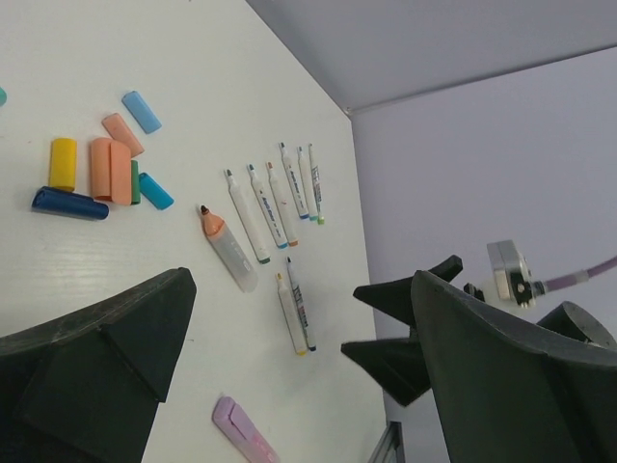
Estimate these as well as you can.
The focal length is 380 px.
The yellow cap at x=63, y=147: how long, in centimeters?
3.1 cm, roughly.
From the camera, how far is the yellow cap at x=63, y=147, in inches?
Approximately 8.6 in.
